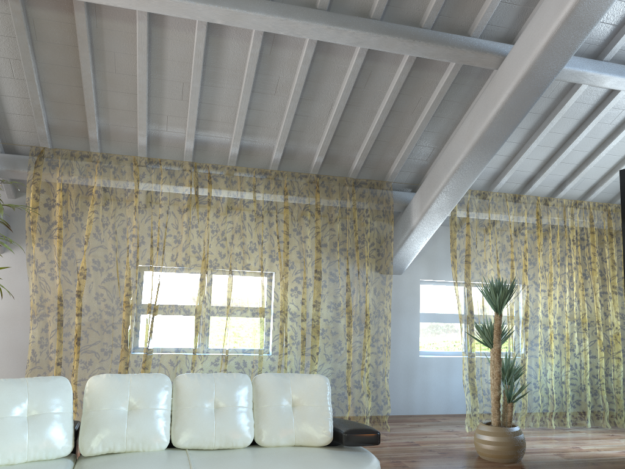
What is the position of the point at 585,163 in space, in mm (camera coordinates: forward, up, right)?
(5951, 775, 3003)

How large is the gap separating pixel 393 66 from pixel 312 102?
2.57 ft

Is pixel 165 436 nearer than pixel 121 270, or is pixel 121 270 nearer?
pixel 165 436

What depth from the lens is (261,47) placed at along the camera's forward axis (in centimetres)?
435

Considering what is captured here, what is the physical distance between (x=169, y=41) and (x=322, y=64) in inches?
49.0

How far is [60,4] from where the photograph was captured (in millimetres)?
3891

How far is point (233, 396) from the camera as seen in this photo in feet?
10.6

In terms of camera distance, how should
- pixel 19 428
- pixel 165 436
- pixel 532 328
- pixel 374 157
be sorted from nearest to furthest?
pixel 19 428 → pixel 165 436 → pixel 374 157 → pixel 532 328

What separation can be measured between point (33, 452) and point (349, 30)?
3348mm

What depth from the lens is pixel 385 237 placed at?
37.4 ft

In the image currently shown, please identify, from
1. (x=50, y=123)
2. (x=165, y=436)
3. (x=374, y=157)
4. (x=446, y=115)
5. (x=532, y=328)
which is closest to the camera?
(x=165, y=436)

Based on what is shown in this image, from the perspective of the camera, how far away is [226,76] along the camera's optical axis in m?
4.55

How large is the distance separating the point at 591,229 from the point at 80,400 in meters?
16.1

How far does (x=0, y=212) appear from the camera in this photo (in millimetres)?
3461

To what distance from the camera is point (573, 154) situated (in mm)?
5843

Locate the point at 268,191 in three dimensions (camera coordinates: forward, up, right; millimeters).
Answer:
(11171, 888, -901)

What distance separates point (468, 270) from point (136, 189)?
10054 millimetres

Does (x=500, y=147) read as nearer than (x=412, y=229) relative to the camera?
Yes

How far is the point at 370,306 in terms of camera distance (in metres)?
10.9

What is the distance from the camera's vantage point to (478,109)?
461 centimetres

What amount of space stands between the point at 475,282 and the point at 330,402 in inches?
356

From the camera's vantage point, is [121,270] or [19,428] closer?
[19,428]

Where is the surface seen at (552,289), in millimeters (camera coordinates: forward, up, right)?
(16703, -1686, 7393)
